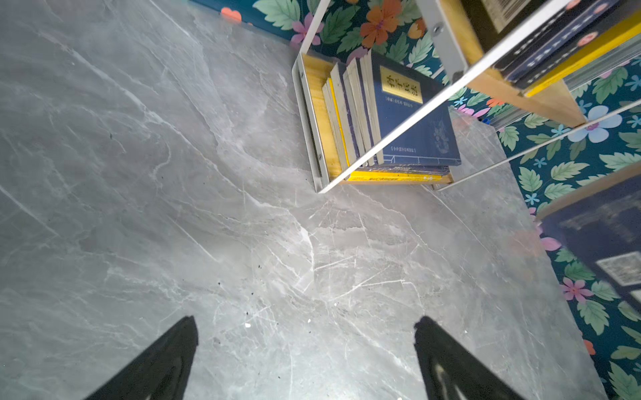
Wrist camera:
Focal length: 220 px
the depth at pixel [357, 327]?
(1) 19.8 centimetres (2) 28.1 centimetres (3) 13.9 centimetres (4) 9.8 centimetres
2
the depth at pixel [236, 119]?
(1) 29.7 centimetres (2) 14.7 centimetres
1
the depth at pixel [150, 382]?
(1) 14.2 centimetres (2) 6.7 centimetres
2
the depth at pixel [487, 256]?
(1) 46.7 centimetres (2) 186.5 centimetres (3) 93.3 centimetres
1
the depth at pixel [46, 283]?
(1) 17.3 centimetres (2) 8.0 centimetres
1
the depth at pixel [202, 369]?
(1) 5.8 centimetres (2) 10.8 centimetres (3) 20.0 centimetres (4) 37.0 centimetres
3
